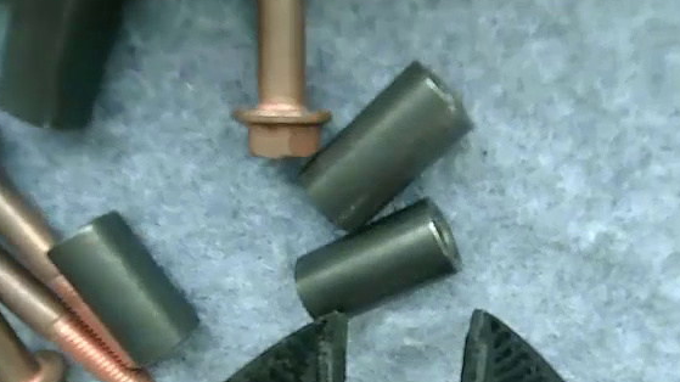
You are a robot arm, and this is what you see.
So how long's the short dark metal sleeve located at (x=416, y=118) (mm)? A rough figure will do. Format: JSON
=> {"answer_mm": 35}
